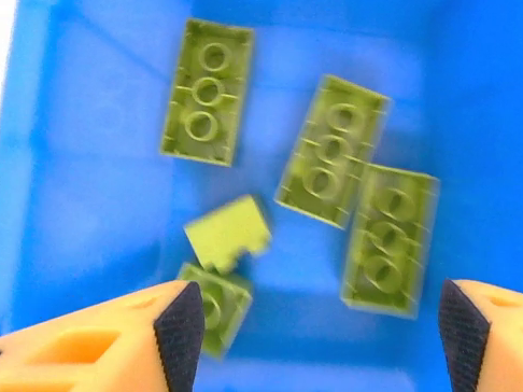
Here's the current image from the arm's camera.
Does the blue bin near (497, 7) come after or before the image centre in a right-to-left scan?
before
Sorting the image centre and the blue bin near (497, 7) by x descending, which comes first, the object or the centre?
the object
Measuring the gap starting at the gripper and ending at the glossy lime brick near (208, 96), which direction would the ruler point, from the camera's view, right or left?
left
